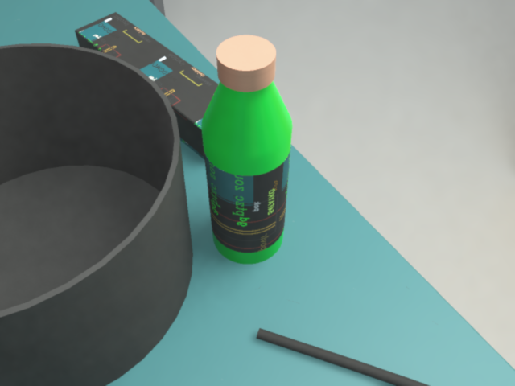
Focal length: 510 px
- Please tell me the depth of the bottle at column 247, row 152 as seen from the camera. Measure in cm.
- Depth: 27.6 cm.
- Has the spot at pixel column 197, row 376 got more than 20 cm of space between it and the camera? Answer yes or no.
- yes
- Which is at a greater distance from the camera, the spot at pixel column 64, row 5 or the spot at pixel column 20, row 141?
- The spot at pixel column 64, row 5 is the farther one.
